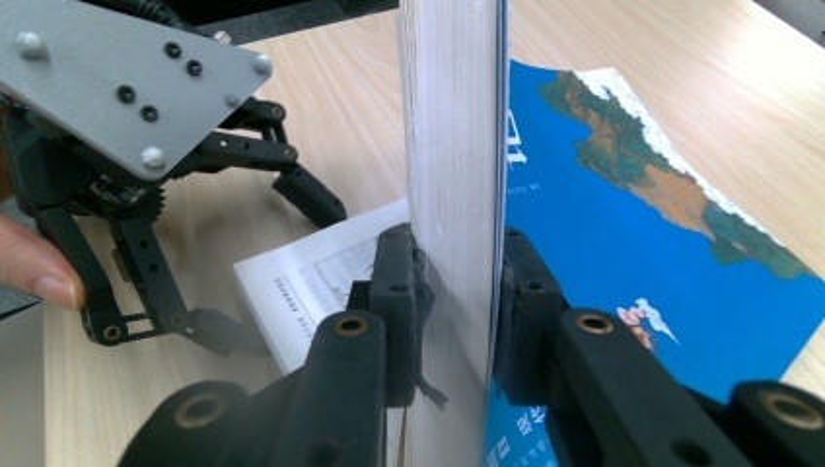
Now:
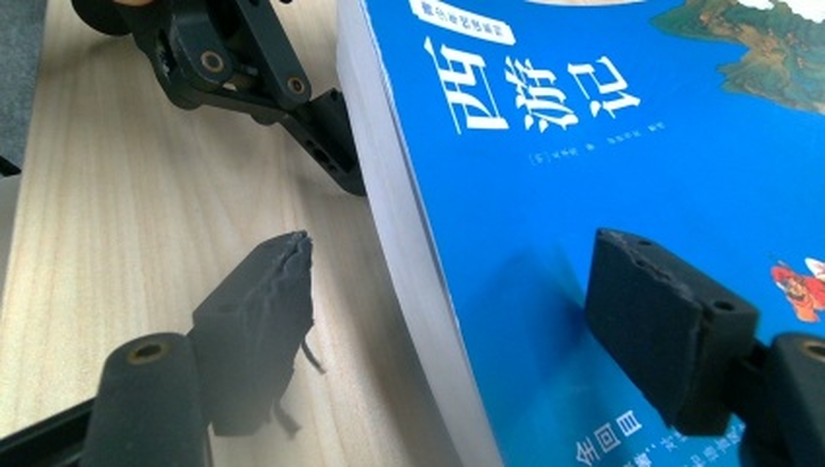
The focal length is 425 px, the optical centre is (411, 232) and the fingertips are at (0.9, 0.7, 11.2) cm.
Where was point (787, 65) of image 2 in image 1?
[614, 149]
